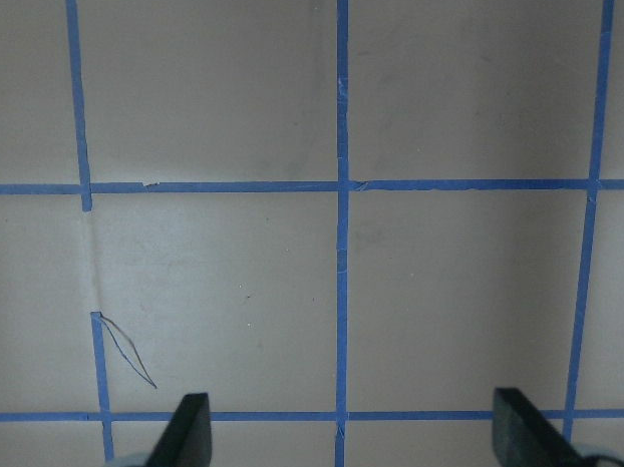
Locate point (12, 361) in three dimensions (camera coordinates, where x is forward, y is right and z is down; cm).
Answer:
(47.9, -30.8, 13.2)

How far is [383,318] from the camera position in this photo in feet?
1.538

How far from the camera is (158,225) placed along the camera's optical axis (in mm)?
453

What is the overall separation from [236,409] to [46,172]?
30.0 centimetres

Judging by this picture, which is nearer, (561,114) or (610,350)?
(561,114)

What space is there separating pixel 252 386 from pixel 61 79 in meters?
0.348

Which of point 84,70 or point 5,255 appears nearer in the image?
point 84,70

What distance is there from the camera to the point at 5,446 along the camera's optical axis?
496 mm

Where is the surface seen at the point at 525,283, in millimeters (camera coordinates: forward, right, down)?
(461, 211, 49)

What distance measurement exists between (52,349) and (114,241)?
13.4cm

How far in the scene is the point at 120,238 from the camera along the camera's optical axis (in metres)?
0.455

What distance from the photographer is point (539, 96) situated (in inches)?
16.89

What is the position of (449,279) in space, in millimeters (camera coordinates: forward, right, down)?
(461, 136, 45)

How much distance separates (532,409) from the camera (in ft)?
0.422

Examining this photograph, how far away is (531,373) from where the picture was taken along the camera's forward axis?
1.570ft

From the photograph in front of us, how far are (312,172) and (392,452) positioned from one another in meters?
0.307

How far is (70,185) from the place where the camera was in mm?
446

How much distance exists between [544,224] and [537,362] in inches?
5.62

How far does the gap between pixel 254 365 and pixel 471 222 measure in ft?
0.850

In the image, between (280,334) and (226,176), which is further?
(280,334)

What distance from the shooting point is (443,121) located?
1.423 feet
